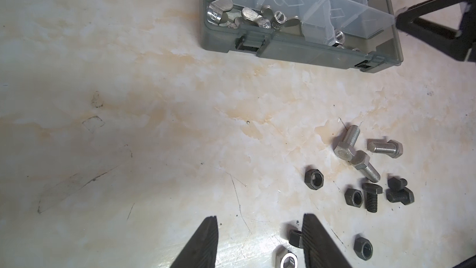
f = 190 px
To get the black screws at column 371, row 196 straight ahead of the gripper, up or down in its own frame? down
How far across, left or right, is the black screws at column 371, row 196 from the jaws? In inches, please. 6.3 inches to the right
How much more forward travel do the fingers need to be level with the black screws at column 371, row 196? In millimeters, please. 129 millimeters
